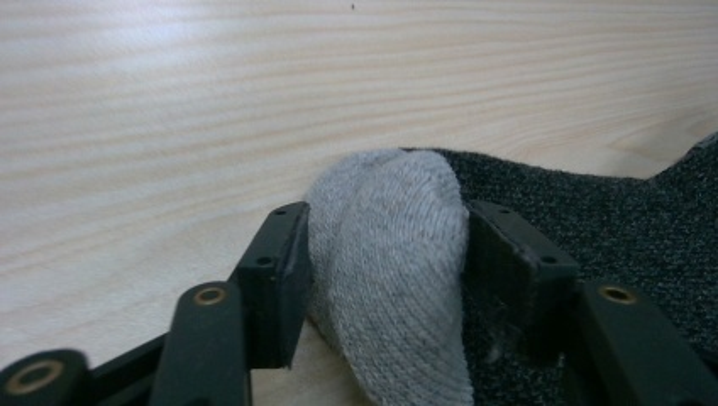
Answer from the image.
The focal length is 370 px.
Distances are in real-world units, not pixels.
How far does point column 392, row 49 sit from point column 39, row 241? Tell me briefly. Around 165 mm.
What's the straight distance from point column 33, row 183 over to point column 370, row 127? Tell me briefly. Around 118 mm, point to point.
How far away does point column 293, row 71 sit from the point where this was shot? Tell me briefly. Around 162 mm.
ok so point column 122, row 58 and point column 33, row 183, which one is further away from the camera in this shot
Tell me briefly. Point column 122, row 58, I'd say.
